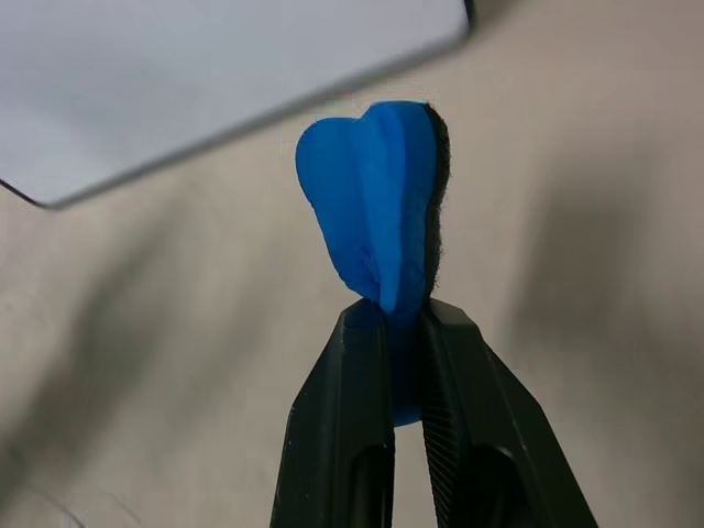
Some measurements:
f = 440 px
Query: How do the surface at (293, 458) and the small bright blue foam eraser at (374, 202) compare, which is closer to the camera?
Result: The surface at (293, 458)
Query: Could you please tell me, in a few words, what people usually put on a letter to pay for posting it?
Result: A postage stamp
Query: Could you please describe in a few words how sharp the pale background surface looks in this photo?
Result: Soft and slightly blurry
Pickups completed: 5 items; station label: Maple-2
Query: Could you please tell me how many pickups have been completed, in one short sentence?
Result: 5 items have been picked up.
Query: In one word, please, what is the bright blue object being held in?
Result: Gripper
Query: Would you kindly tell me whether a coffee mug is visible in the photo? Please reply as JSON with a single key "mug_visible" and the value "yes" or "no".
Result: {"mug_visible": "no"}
